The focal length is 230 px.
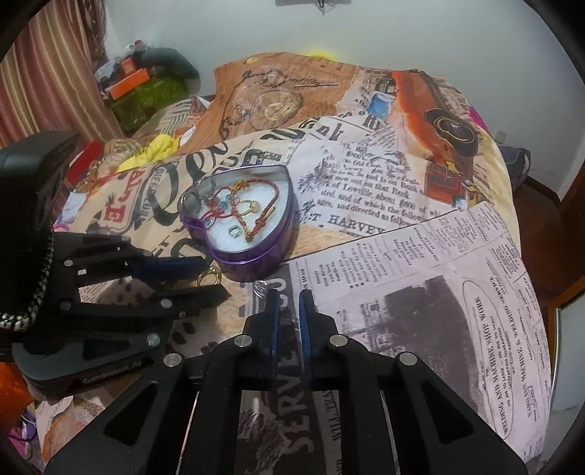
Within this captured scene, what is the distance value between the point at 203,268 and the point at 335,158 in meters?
0.172

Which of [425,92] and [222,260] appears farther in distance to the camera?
[425,92]

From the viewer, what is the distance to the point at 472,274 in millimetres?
130

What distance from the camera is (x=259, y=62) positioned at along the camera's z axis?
1.520 feet

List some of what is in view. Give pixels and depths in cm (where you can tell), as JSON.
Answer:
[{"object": "newspaper-print bedspread", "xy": [421, 256], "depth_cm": 15.1}, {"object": "loose gold ring", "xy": [210, 278]}]

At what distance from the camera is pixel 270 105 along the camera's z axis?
0.460m

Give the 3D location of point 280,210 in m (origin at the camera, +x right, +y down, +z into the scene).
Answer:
(-0.003, -0.023, 0.166)

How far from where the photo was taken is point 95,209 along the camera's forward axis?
26.3 cm

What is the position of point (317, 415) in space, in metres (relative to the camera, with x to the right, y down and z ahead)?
(0.016, 0.089, 0.089)

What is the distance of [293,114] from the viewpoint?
42.1 cm

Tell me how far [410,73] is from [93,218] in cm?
82.8

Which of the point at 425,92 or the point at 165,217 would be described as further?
the point at 425,92

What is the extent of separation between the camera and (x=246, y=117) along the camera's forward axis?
463mm

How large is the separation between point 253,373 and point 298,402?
5.6cm

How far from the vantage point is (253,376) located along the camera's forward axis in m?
0.065

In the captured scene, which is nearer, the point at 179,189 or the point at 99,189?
the point at 179,189

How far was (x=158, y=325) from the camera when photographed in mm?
101

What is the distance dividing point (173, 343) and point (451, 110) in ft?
2.207
